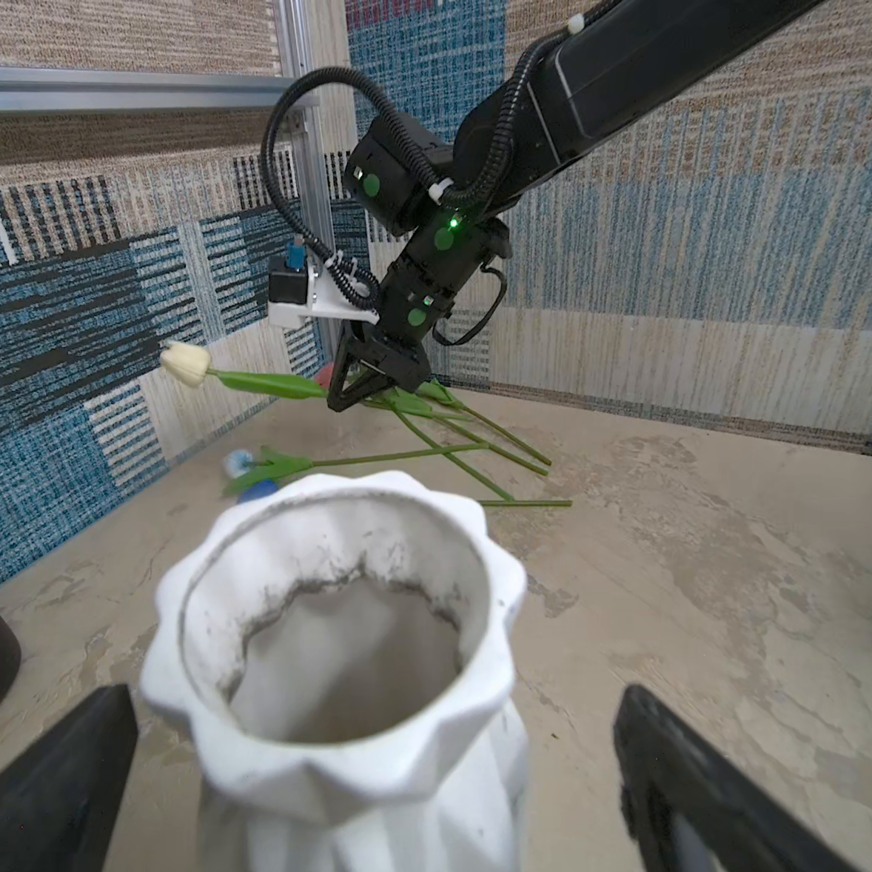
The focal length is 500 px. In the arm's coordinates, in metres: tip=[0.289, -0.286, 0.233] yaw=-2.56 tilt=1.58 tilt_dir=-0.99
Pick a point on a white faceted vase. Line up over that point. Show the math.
White faceted vase: pixel (330, 668)
Spot straight below the gripper: below the image
Gap right in the image ≈ -0.014 m
Gap up in the image ≈ 0.034 m
Image right, in the arm's axes = (cos(yaw), sin(yaw)) = (cos(-2.56), sin(-2.56)) = (-0.836, -0.549)
Image up, in the arm's axes = (-sin(yaw), cos(yaw)) = (0.549, -0.836)
Move = gap right * image right + gap up * image up = -0.014 * (-0.836, -0.549) + 0.034 * (0.549, -0.836) = (0.030, -0.021) m
Goal = tip + move = (0.289, -0.286) + (0.030, -0.021) = (0.319, -0.307) m
Length of the move = sqrt(0.030^2 + (-0.021)^2) = 0.037 m
Lined up already (within 0.02 m)? 0.037 >= 0.02, so no
